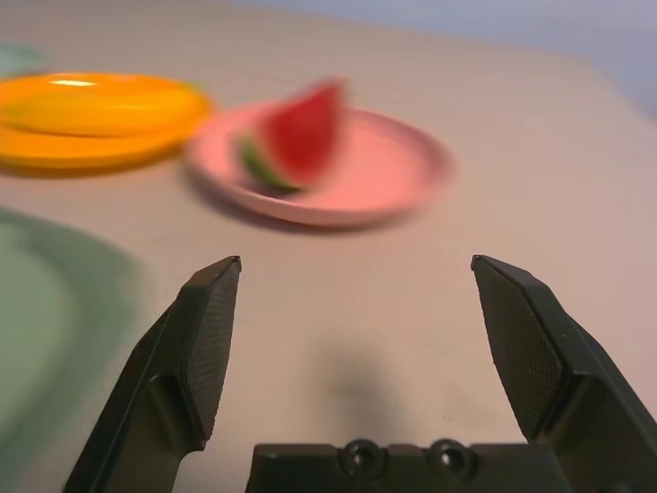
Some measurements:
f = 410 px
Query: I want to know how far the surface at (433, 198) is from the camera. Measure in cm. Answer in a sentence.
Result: The surface at (433, 198) lies at roughly 31.3 centimetres from the camera.
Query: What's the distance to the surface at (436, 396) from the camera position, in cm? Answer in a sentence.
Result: In camera coordinates, the surface at (436, 396) has a depth of 18.3 centimetres.
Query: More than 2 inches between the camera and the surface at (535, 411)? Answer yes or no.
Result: Yes
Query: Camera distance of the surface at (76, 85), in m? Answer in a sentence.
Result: Measured from the camera, the surface at (76, 85) is 0.380 metres away.
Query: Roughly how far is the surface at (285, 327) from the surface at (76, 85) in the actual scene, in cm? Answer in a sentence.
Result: The distance from the surface at (285, 327) to the surface at (76, 85) is 33.9 centimetres.
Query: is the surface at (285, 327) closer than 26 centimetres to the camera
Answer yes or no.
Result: Yes
